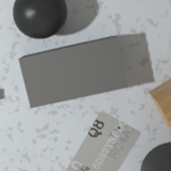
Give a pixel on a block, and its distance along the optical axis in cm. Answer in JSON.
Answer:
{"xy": [73, 71], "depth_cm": 39.2}

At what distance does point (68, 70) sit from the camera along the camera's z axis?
39.2 cm

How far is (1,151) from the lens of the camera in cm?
44.5

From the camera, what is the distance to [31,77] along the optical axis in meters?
0.393

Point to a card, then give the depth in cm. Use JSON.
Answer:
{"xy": [102, 151], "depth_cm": 44.5}

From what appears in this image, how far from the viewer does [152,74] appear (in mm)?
431

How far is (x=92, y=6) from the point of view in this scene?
1.371 ft

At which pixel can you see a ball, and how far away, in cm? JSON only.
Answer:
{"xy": [39, 11], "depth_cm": 36.3}
